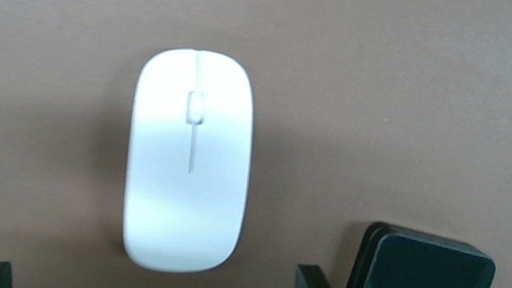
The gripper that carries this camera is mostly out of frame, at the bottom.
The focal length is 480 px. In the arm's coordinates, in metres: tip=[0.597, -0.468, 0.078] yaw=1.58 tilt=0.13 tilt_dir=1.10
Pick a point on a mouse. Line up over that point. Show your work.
Mouse: at (190, 158)
Going straight down, the gripper lands at: (147, 197)
Gap right in the picture ≈ 0.022 m
Gap up in the picture ≈ 0.019 m
Picture right, in the arm's axes = (cos(yaw), sin(yaw)) = (cos(1.58), sin(1.58)) = (-0.009, 1.000)
Picture up, in the arm's axes = (-sin(yaw), cos(yaw)) = (-1.000, -0.009)
Move = gap right * picture right + gap up * picture up = 0.022 * (-0.009, 1.000) + 0.019 * (-1.000, -0.009) = (-0.019, 0.022) m
New position = tip + move = (0.597, -0.468) + (-0.019, 0.022) = (0.578, -0.446) m
Distance to move = sqrt((-0.019)^2 + 0.022^2) = 0.029 m
Lined up already (within 0.02 m)? 0.029 >= 0.02, so no
